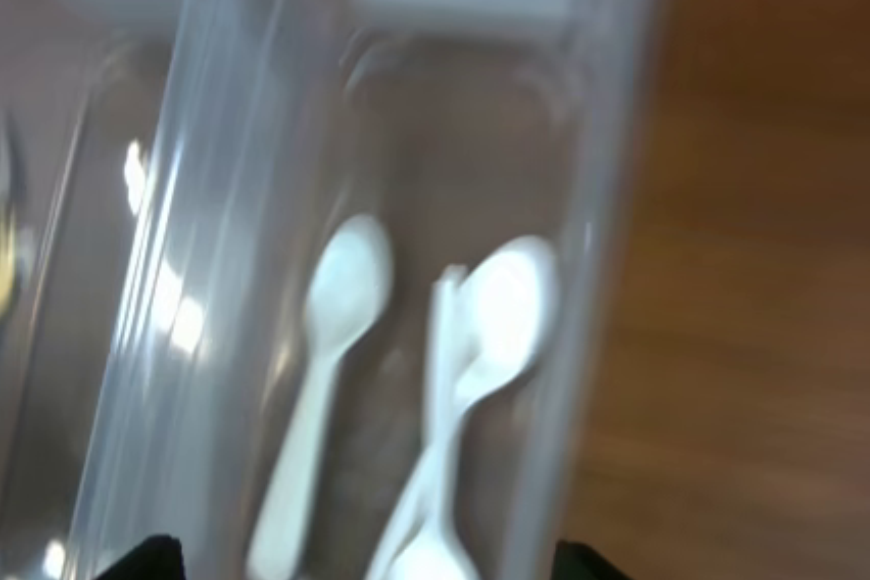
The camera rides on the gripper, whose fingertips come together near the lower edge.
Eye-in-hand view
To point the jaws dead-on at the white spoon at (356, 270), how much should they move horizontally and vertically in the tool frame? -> It's 0.6 centimetres to the left and 2.8 centimetres down in the gripper's frame.
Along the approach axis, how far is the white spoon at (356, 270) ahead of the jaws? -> Around 20.5 centimetres forward.
